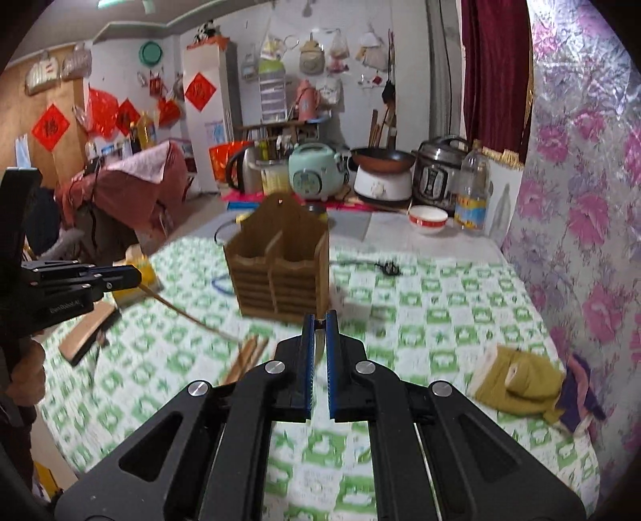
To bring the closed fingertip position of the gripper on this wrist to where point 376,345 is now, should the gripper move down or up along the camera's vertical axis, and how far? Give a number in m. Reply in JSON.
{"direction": "down", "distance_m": 0.092}

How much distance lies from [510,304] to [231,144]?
84.66 inches

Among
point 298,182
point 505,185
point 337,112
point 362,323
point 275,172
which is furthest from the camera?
point 337,112

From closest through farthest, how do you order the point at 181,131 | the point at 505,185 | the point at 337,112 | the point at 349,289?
the point at 349,289
the point at 505,185
the point at 337,112
the point at 181,131

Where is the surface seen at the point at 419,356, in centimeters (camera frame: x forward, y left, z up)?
(30.8, -13.9, -14.2)

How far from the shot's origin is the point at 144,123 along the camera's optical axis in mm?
1316

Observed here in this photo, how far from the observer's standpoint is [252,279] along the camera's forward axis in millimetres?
358

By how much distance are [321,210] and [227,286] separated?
15.77 inches

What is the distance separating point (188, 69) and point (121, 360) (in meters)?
2.796

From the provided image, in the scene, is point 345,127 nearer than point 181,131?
Yes

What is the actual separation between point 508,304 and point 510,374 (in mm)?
235

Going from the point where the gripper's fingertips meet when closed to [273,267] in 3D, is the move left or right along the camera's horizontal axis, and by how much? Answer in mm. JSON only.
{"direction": "left", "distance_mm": 67}

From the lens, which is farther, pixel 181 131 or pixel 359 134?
pixel 181 131

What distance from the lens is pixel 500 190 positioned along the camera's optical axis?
0.681 m

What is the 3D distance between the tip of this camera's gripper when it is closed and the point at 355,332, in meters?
0.252

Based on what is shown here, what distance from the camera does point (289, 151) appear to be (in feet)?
6.574

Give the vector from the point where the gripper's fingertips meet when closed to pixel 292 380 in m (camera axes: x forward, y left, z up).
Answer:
(-0.052, 0.011, -0.006)

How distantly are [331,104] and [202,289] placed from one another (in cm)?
217.2

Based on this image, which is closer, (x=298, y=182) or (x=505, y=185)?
(x=505, y=185)

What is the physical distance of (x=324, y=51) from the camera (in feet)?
5.787

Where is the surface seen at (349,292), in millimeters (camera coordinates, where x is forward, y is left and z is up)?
(452, -54, -66)

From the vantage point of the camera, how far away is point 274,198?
35.2 cm

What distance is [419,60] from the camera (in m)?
1.505

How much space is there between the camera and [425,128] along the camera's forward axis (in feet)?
6.127

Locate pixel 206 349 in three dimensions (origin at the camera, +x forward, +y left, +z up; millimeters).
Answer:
(330, 176, -143)

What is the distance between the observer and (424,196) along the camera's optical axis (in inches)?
32.49

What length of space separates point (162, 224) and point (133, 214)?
0.428 meters
